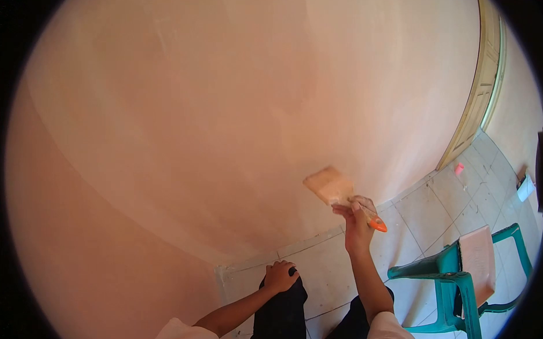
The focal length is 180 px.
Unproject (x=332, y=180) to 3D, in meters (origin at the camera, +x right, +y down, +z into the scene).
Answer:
(0.140, 0.026, 0.397)

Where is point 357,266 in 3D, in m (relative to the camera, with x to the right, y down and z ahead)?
(0.203, 0.231, 0.341)

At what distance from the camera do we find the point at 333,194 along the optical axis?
0.371 m

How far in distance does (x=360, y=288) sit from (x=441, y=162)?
1.217m

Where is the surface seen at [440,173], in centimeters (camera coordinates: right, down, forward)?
(132.9, 2.2, 93.2)

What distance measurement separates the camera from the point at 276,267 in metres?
0.585

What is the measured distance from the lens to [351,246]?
345 mm

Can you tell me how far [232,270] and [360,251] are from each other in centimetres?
82.2

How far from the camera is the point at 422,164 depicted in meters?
0.774

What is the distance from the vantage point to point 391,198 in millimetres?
913

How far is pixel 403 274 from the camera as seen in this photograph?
0.542 meters

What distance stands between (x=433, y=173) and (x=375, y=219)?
121.4 cm

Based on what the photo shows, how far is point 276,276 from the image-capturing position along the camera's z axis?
0.539 m

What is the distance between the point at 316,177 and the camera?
1.337ft

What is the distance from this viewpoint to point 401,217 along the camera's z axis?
86.1cm
